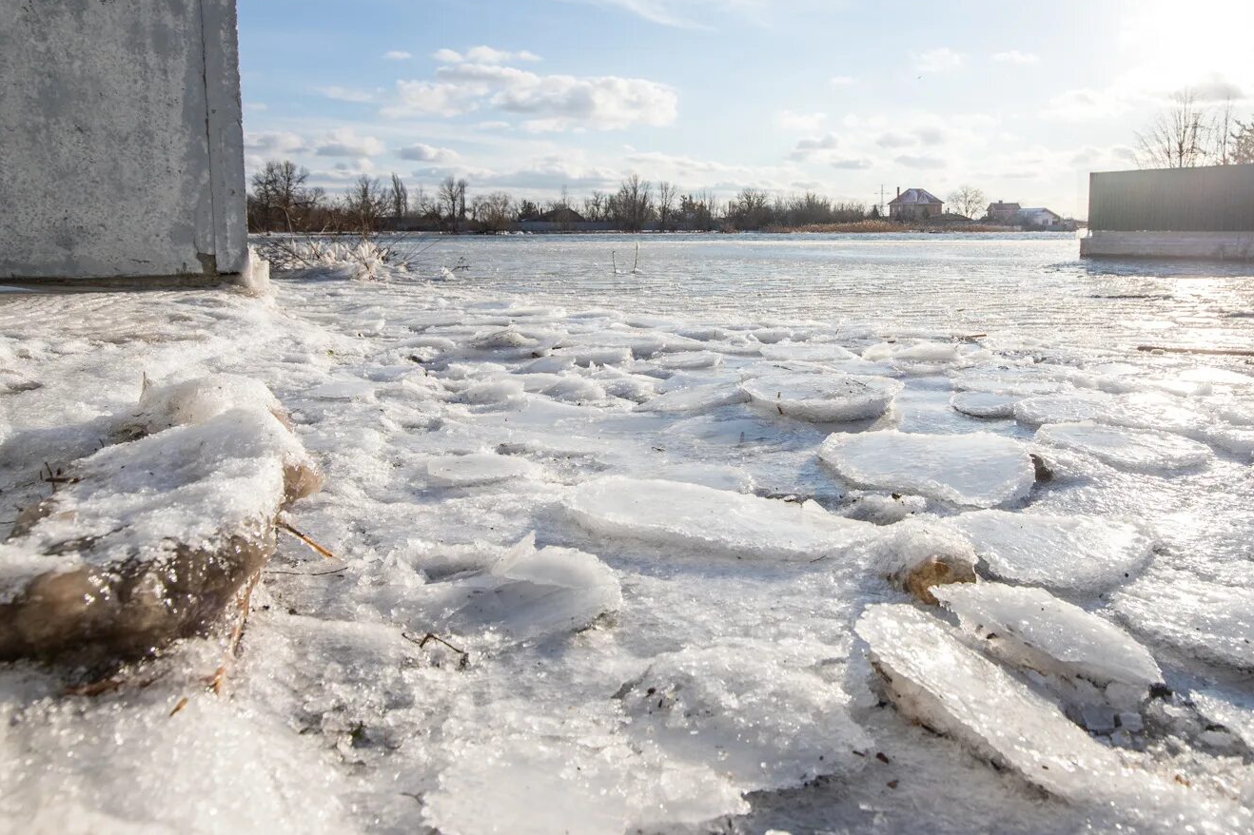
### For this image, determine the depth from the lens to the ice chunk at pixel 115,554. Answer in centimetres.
Around 90.1 centimetres

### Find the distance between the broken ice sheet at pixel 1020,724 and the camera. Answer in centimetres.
Around 86.3 centimetres

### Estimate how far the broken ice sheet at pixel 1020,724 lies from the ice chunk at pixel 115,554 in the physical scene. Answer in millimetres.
Around 835 millimetres

